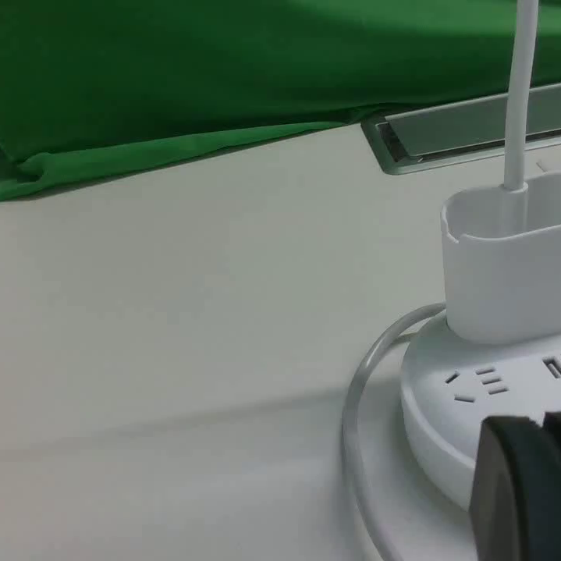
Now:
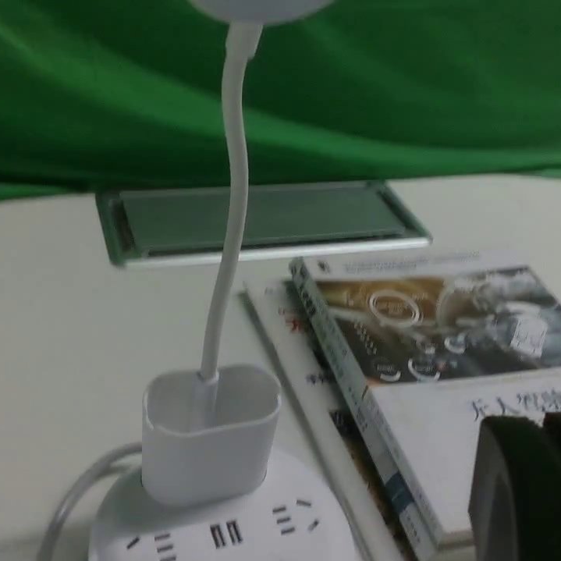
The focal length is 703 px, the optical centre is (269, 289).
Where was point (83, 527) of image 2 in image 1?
[388, 380]
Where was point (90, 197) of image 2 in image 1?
[356, 125]
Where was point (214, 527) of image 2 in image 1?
[548, 361]
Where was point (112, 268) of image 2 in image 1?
[385, 177]
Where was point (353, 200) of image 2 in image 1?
out of view
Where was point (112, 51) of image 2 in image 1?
out of view
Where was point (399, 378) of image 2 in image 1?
out of view
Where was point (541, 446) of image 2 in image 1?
on the gripper
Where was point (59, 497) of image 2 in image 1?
[358, 361]
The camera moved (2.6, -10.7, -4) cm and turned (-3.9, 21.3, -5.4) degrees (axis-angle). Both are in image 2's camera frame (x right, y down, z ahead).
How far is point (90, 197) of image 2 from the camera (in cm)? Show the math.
Match in image 1: (356, 125)
Lens distortion: small
Without the rotation = (356, 125) rotated by (3.9, -21.3, 5.4) degrees = (108, 66)
Shift in y = 66 - 197 = -131 px
Pixels from centre = 66 - 289 = -223 px
Depth = (focal length * move down - pixels from centre * move ahead) / shift = (703 * (-10.7) - (-223) * (-4)) / (-131) = (-7522.1 - 892) / (-131) = -8414.1 / (-131) = 64.2 cm
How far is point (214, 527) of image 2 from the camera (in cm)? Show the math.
Match in image 1: (548, 361)
Lens distortion: small
Without the rotation = (548, 361) rotated by (3.9, -21.3, 5.4) degrees = (268, 321)
Shift in y = 321 - 527 = -206 px
Pixels from centre = 321 - 289 = 32 px
Depth = (focal length * move down - pixels from centre * move ahead) / shift = (703 * (-10.7) - 32 * (-4)) / (-206) = (-7522.1 - (-128)) / (-206) = -7394.1 / (-206) = 35.9 cm
